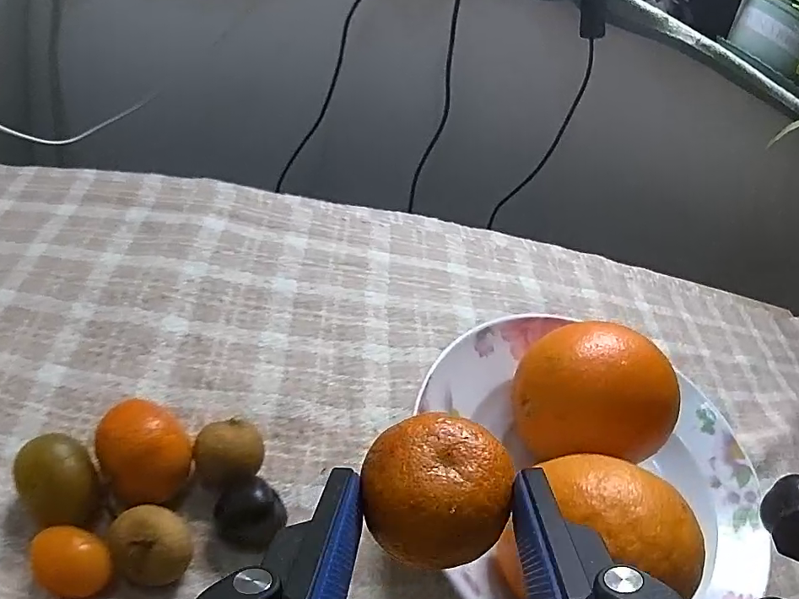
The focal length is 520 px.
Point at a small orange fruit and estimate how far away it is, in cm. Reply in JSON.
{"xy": [436, 479], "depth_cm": 11.1}
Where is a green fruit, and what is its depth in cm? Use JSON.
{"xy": [56, 479], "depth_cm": 13.2}
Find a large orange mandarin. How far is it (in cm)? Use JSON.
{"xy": [596, 387], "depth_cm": 19.0}
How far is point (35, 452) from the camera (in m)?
0.13
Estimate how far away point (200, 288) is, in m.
0.24
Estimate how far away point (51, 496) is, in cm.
13.0
